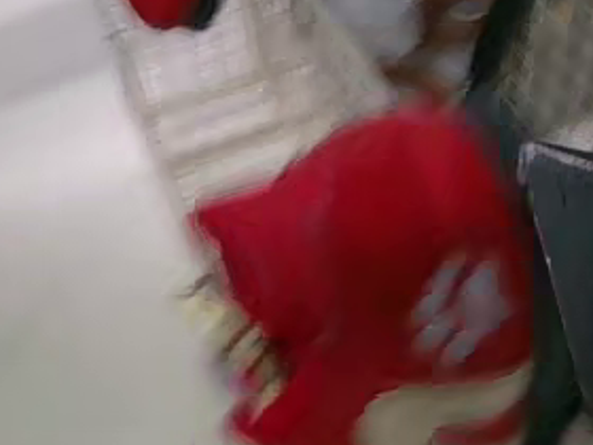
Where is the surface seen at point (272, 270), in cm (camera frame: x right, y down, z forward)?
(-0.5, 0.8, 15.0)

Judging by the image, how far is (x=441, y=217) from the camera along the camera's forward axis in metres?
0.149

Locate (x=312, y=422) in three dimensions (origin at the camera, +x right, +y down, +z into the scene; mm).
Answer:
(3, 39, 171)

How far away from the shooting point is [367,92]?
9.57 inches

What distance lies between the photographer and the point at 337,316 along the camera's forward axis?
153mm

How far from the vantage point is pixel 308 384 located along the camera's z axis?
0.539 ft

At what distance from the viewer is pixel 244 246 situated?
15.2cm

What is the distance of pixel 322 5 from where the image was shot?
264mm

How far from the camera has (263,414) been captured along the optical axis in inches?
6.71

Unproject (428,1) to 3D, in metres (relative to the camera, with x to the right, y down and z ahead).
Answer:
(0.042, -0.070, 0.263)

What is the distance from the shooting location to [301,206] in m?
0.151

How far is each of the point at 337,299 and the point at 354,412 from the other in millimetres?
31

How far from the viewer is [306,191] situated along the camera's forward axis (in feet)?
0.498
